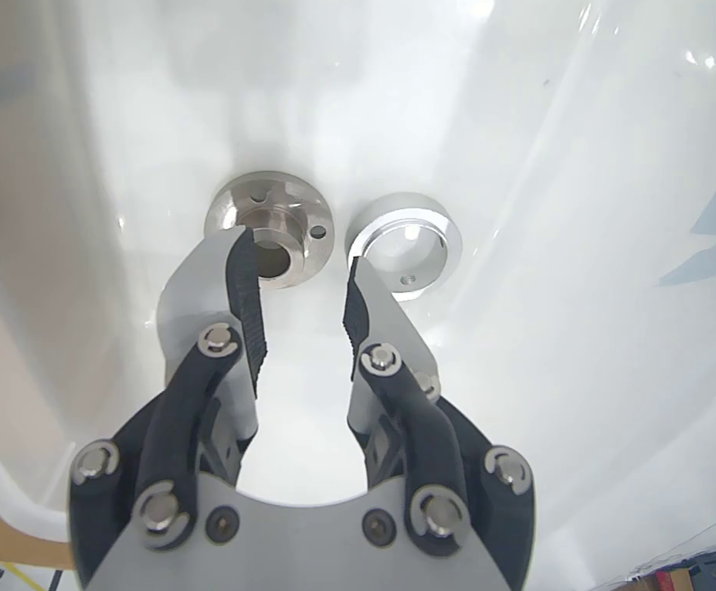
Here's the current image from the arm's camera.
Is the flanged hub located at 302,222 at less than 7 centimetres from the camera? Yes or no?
no
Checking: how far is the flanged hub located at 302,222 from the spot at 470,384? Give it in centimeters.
16.9
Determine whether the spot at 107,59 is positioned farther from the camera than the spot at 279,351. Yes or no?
no
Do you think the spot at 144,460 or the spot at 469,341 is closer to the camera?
spot at 144,460
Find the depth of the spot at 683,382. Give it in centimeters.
32.3
